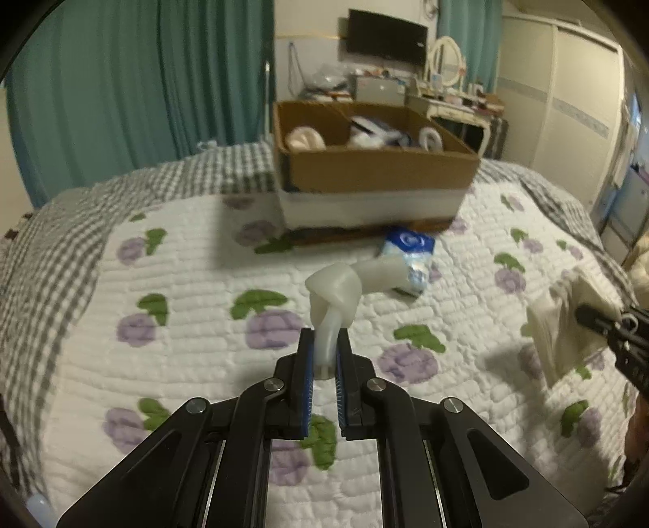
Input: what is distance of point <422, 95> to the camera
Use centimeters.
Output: 155.5 cm
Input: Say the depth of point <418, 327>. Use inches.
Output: 8.2 in
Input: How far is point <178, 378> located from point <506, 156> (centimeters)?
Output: 280.8 cm
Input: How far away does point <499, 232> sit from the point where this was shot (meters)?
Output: 0.297 m
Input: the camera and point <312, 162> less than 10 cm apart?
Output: no
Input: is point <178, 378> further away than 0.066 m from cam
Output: yes
